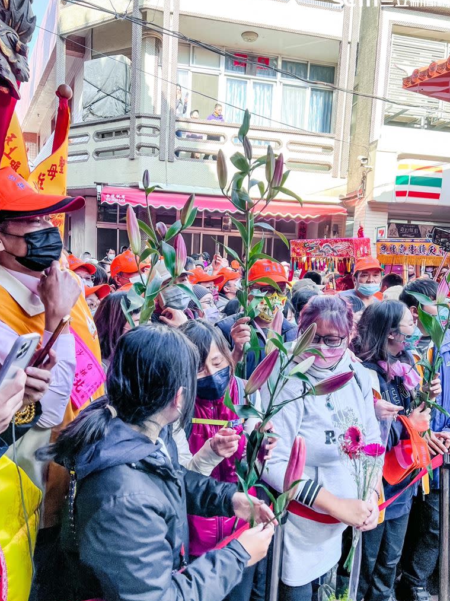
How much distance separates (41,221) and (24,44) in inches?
29.5

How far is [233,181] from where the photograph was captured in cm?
136

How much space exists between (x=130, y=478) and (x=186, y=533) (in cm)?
75

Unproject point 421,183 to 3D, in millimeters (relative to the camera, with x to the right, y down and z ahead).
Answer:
(4797, -2869, 12014)

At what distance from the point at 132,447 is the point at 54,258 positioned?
0.77 meters

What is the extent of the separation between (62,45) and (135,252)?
45.4 feet

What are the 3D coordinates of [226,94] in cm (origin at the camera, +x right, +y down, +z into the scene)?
(3, -545, 1307)

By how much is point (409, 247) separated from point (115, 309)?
547cm

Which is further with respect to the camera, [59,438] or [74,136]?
[74,136]

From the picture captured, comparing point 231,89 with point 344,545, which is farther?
point 231,89

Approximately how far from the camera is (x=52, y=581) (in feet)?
4.47

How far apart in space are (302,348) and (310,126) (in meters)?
13.3

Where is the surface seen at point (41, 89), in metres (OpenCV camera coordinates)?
(-6.40, -7.35, 17.21)

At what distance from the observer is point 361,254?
22.1 ft

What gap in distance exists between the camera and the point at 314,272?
21.6 feet

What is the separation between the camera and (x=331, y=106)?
44.3ft

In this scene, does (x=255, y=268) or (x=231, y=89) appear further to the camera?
(x=231, y=89)

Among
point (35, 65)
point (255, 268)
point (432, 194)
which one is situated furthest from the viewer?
point (35, 65)

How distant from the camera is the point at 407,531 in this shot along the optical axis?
2804 mm

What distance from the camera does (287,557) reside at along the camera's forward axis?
1.87 m

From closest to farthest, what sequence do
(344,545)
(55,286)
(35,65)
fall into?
(55,286), (344,545), (35,65)

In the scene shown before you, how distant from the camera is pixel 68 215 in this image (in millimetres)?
13841

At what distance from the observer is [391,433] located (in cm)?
226
